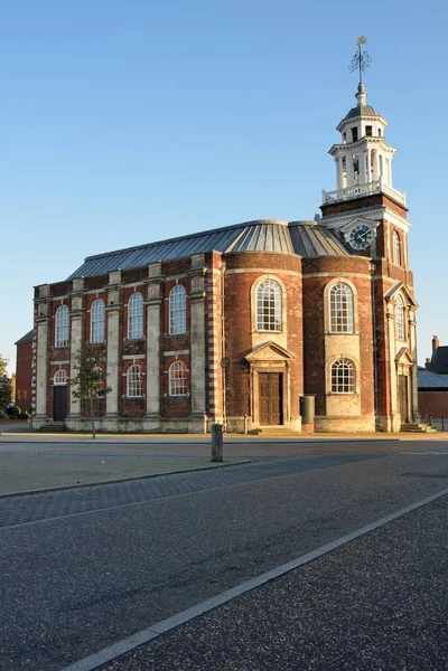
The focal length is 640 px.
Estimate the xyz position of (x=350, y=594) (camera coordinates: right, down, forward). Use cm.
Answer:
(100, 206, 504)

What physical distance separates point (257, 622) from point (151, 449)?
19.1m

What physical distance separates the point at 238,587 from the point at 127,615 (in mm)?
1042

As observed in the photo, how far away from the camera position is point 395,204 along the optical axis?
129 feet

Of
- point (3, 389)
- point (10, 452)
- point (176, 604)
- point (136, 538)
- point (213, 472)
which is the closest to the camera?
point (176, 604)

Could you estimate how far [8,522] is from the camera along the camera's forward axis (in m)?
8.53

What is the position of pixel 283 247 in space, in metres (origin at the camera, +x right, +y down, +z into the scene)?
(3.50, -5.13, 37.06)

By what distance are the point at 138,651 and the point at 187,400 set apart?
31.8 metres

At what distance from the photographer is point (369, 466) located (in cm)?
1540

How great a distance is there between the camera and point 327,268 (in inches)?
1421

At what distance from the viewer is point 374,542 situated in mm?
6887

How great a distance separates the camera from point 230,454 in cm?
2048

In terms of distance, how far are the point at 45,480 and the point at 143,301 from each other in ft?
86.4

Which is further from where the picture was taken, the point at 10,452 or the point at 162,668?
the point at 10,452

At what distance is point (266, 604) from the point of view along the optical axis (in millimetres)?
4809

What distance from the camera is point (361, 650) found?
3887 millimetres

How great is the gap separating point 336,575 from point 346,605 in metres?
0.88

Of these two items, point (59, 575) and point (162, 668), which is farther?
point (59, 575)

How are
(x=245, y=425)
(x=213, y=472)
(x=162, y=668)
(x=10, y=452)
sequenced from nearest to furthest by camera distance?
(x=162, y=668)
(x=213, y=472)
(x=10, y=452)
(x=245, y=425)

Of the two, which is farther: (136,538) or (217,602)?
(136,538)

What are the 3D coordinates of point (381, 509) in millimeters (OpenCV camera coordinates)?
(2238, 2477, 9031)

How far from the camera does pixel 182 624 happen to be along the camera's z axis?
4.37 metres

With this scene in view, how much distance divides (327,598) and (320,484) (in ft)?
23.5
